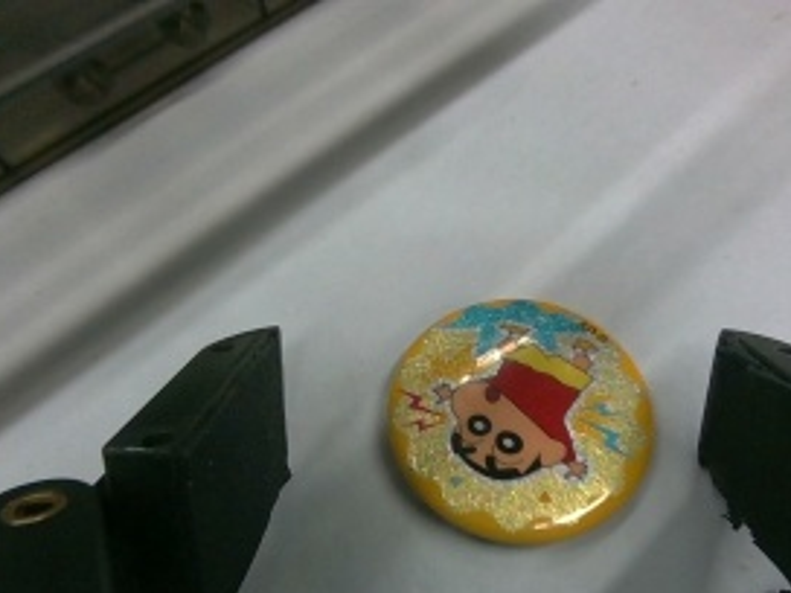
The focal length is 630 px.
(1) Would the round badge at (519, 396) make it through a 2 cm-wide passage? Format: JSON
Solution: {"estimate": false}
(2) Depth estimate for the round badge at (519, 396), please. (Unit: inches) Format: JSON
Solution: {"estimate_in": 4.1}
